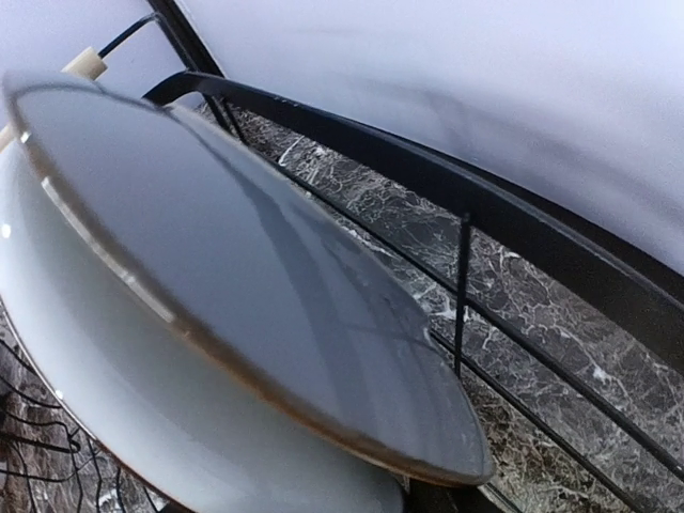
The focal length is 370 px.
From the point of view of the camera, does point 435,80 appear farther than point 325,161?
No

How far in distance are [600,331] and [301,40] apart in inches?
13.92

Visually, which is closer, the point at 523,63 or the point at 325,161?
the point at 523,63

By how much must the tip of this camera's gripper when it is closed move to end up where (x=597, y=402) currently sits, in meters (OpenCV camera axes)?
(0.139, 0.024, 0.053)

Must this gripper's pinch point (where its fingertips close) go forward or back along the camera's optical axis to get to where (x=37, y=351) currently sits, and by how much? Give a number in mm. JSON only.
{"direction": "back", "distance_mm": 52}

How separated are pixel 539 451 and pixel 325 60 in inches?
14.12

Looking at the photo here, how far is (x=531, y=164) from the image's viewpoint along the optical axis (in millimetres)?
227

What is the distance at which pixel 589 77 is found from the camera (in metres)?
0.146

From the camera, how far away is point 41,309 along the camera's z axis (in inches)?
1.66

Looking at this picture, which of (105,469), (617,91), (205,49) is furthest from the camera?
(205,49)

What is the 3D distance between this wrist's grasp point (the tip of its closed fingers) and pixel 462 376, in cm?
12.2

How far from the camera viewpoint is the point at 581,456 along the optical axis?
0.452 feet

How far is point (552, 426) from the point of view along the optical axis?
0.155 m

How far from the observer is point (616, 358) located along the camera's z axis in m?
0.157

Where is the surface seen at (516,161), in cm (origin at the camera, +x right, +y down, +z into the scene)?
(13.4, -6.9, 23.7)

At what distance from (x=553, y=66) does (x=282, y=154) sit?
267 mm

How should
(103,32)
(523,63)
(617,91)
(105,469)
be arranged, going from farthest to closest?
(103,32) → (105,469) → (523,63) → (617,91)

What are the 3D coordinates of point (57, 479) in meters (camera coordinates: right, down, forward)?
(-0.272, 0.220, 0.244)

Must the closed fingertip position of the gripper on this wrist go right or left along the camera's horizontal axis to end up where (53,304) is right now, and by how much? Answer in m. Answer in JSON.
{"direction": "left", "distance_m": 0.041}

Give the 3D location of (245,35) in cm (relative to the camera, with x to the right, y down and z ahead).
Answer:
(-10.9, -27.8, 39.4)

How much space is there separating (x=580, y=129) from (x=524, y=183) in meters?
0.072

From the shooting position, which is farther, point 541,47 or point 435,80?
point 435,80

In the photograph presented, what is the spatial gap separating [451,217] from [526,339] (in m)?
0.104

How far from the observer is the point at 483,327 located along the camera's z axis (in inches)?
7.87

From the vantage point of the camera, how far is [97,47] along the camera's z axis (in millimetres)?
419

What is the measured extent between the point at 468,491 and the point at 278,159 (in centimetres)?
34.3

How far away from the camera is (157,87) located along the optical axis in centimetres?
17.6
